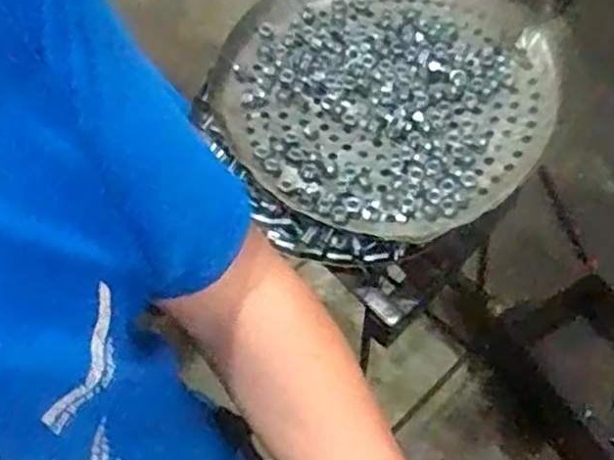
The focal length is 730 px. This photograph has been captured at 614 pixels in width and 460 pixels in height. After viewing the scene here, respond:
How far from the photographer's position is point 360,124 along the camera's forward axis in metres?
0.824

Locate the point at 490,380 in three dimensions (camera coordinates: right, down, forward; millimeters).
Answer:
(366, 300, 1425)

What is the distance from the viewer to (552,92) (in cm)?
79.1

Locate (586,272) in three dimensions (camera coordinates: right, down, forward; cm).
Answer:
(59.4, 9.0, 151.0)

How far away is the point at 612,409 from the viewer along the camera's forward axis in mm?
1321

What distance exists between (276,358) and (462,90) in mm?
532

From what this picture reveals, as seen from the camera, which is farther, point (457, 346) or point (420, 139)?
point (457, 346)

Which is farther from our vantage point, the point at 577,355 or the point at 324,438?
the point at 577,355

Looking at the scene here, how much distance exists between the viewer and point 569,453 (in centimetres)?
132.9

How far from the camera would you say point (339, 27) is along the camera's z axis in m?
0.902

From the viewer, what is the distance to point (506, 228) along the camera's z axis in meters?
1.629

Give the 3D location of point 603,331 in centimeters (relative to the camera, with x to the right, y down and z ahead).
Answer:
(57.7, 19.6, 137.2)

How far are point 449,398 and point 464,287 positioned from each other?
0.994 feet

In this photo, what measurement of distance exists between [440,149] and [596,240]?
1153 mm

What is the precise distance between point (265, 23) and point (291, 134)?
163mm

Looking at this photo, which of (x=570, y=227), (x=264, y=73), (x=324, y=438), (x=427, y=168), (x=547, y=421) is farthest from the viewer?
(x=570, y=227)

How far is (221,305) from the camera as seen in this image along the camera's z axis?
1.251ft

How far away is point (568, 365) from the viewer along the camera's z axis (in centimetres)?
137.2

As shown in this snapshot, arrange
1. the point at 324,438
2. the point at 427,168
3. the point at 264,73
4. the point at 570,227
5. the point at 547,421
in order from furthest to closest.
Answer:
the point at 570,227
the point at 547,421
the point at 264,73
the point at 427,168
the point at 324,438

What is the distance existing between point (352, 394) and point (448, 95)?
51.7 centimetres

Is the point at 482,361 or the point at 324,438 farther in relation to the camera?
the point at 482,361

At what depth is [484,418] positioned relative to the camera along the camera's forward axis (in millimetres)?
1405

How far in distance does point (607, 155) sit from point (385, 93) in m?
1.202
